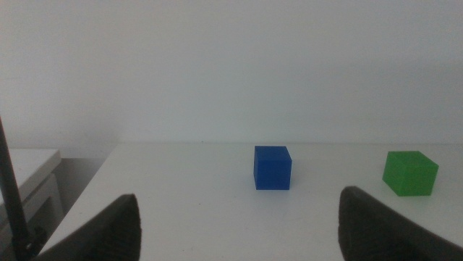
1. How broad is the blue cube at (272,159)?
0.055 m.
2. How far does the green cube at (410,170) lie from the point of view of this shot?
0.467 m.
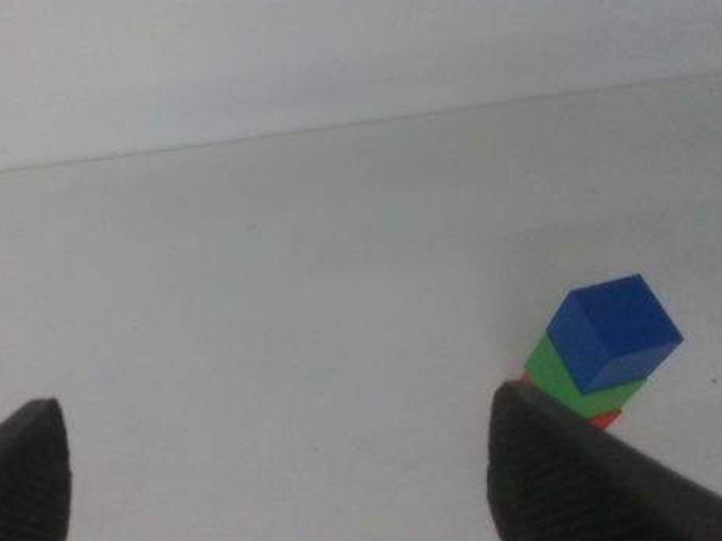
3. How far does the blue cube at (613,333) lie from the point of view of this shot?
0.419 m.
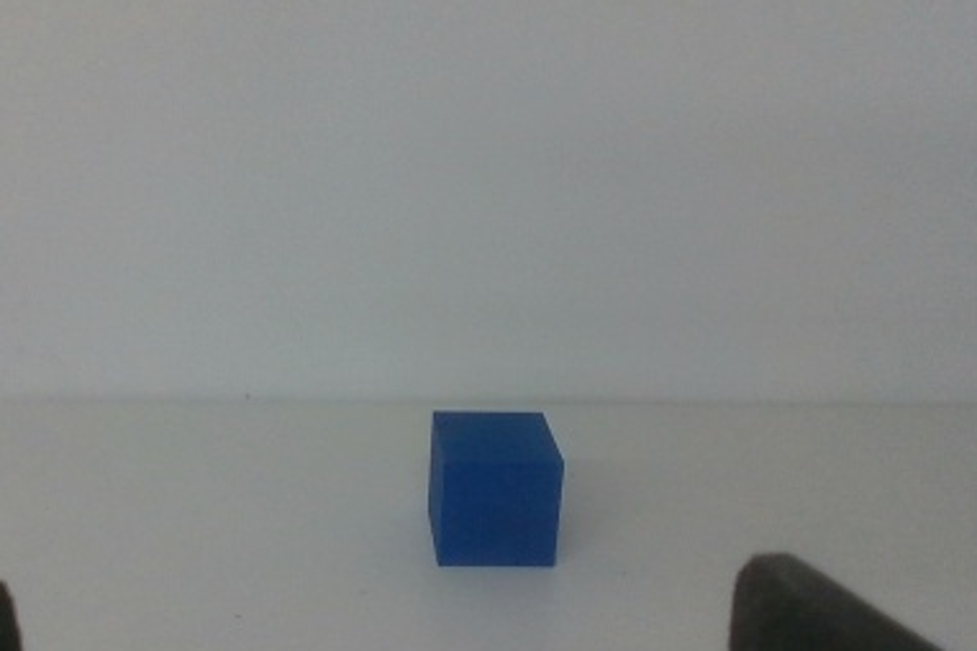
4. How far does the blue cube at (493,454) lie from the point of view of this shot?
0.488 m.
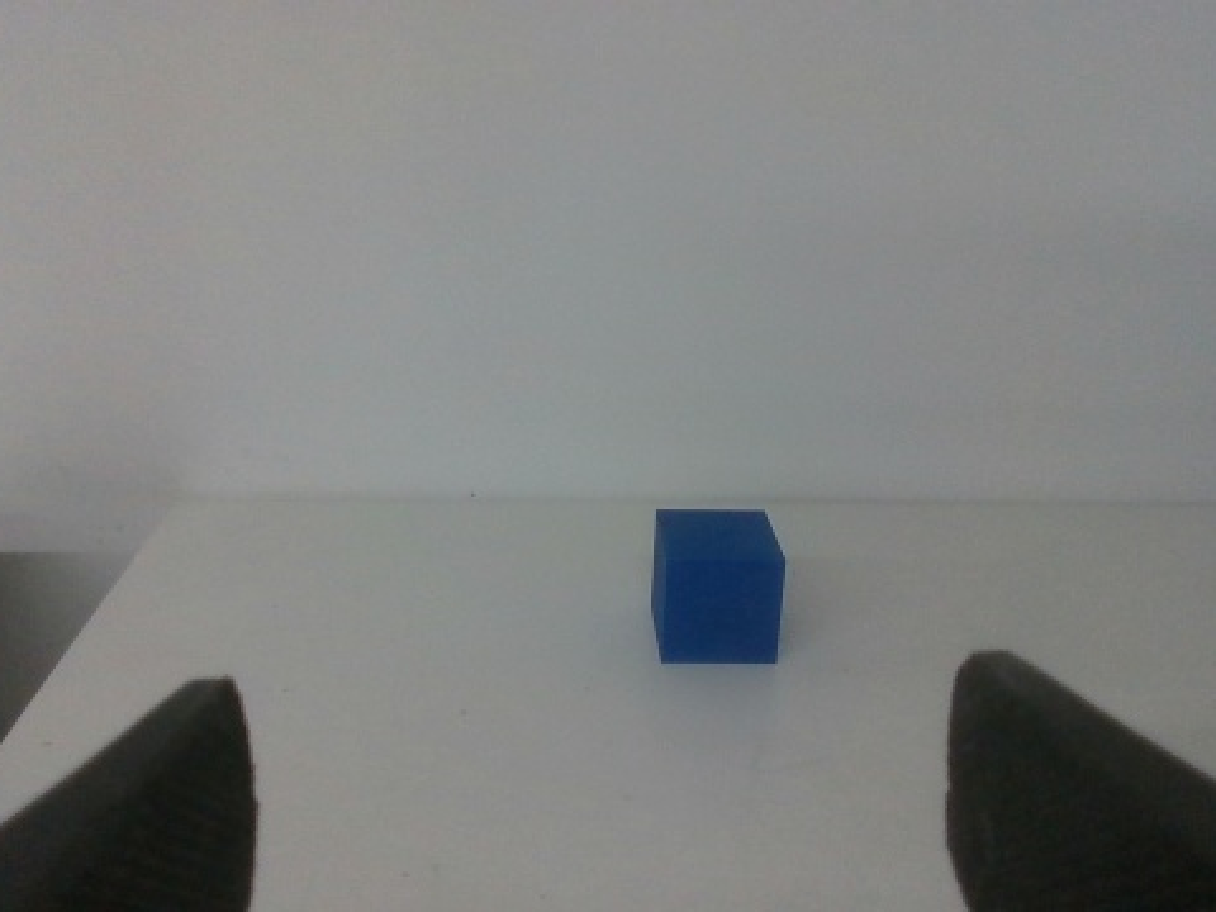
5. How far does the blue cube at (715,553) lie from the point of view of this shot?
0.488 m.
